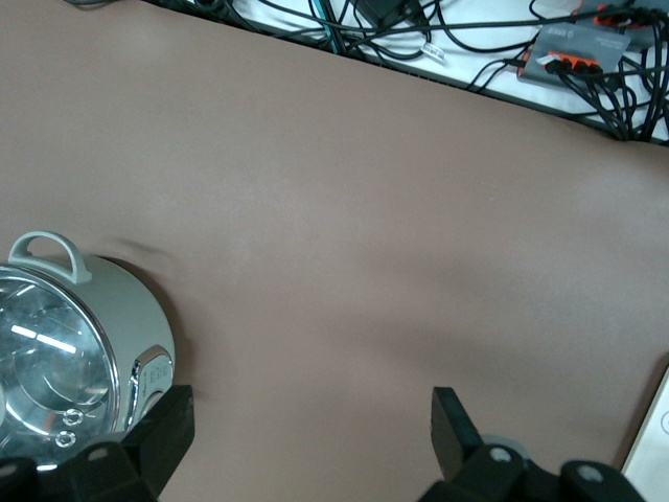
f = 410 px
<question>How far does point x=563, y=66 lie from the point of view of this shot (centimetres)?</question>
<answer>43.5 centimetres.</answer>
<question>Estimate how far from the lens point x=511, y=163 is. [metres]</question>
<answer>0.486 metres.</answer>
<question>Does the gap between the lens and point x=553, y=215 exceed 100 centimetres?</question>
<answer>No.</answer>
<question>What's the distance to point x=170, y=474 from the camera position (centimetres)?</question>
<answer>13.4 centimetres.</answer>
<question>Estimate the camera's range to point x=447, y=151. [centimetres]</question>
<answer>48.9 centimetres.</answer>
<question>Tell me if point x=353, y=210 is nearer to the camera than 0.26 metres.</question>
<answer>No.</answer>
